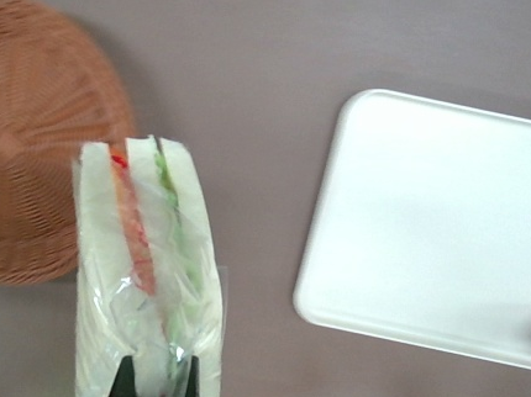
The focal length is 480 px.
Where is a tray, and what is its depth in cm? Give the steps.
Pixel: (462, 220)
Opposite edges: (443, 350), (493, 114)
Apparent size = sqrt((493 - 443)^2 + (350 - 114)^2) = 241 px
True size: about 26.9 cm
Depth = focal length * true size / apparent size = 480 * 26.9 / 241 = 53.6 cm
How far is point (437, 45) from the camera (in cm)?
46.9
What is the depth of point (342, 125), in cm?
49.2
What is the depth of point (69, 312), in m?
0.58
